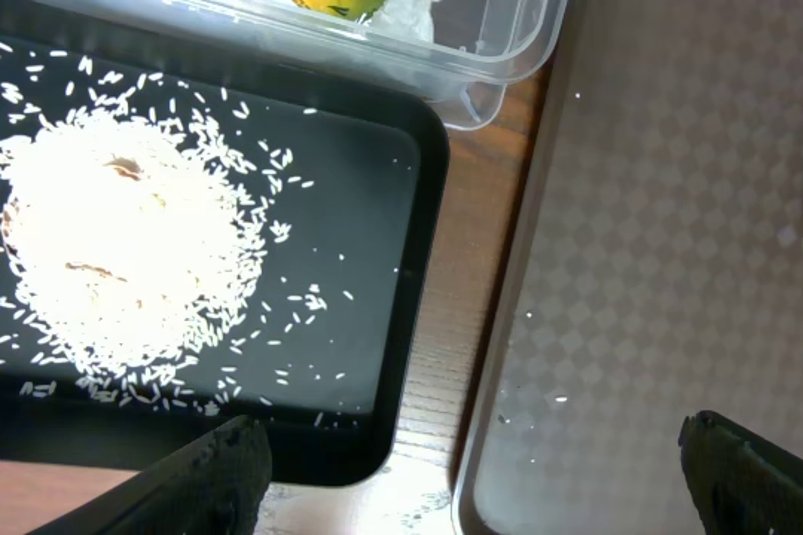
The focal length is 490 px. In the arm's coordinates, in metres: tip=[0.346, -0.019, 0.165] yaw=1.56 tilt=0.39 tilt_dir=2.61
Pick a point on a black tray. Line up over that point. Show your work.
Black tray: pixel (371, 146)
Where the gripper would land: (408, 294)
Error right in the image ≈ -0.018 m
Error up in the image ≈ 0.078 m
Image right, in the arm's axes = (cos(yaw), sin(yaw)) = (cos(1.56), sin(1.56)) = (0.011, 1.000)
Image up, in the arm's axes = (-sin(yaw), cos(yaw)) = (-1.000, 0.011)
Move = error right * image right + error up * image up = -0.018 * (0.011, 1.000) + 0.078 * (-1.000, 0.011) = (-0.078, -0.017) m
Goal = tip + move = (0.346, -0.019) + (-0.078, -0.017) = (0.268, -0.036) m
Length of the move = sqrt((-0.078)^2 + (-0.017)^2) = 0.080 m
Already lined up (within 0.02 m)? 0.080 >= 0.02, so no
